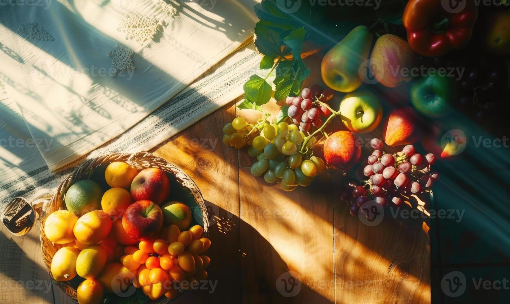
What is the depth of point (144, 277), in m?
0.84
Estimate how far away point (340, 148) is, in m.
1.00
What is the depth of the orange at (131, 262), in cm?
86.0
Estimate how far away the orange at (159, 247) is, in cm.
85.4
